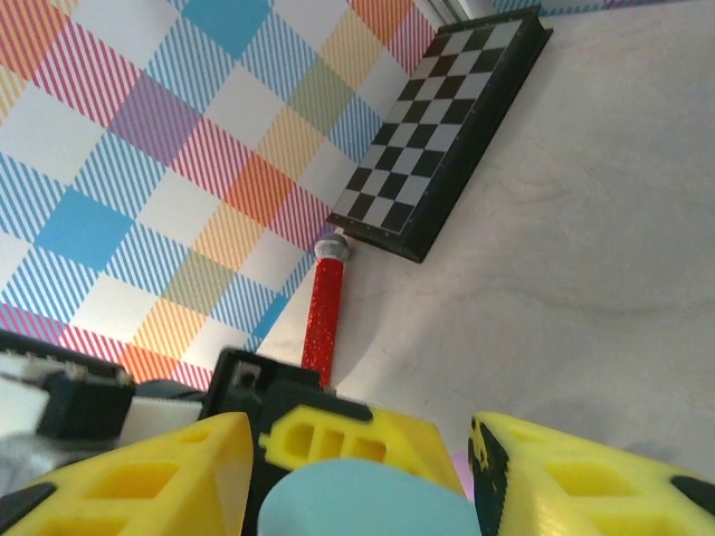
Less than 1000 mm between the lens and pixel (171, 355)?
Yes.
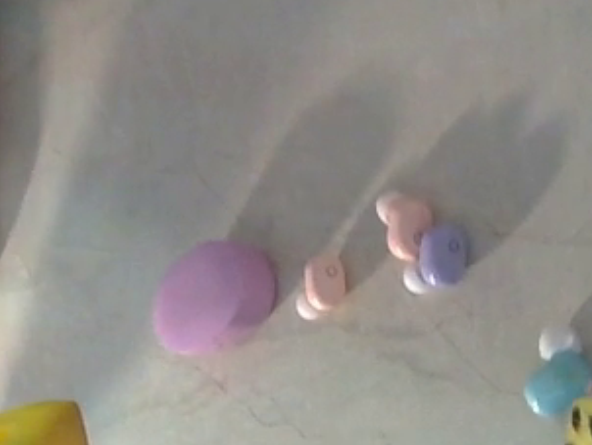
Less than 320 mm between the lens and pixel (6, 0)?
No.
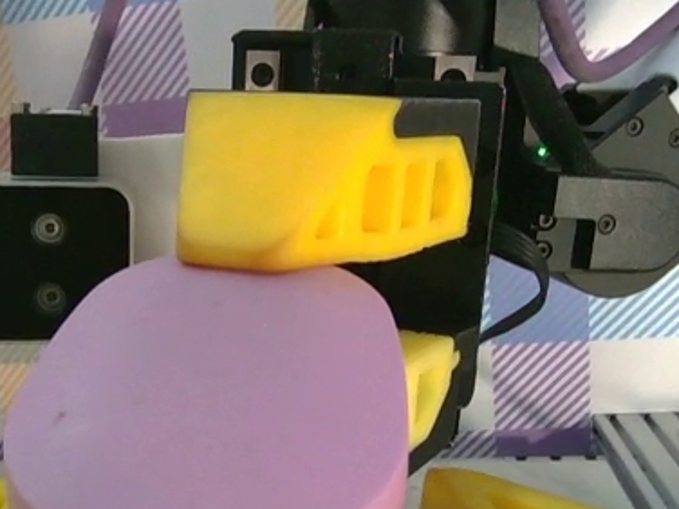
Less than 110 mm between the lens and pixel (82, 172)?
No.
